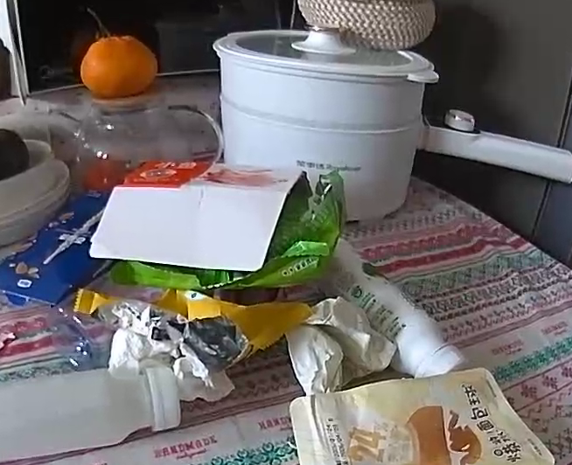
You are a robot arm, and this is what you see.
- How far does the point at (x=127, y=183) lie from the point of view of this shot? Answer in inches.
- 15.2 in
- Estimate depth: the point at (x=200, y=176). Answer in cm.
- 40.0 cm
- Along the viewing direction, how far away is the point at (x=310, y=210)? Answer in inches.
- 15.6 in
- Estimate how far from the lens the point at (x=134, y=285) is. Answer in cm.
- 34.5 cm
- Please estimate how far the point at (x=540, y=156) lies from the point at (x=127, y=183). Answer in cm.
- 48.3 cm
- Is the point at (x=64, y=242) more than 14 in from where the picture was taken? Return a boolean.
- True
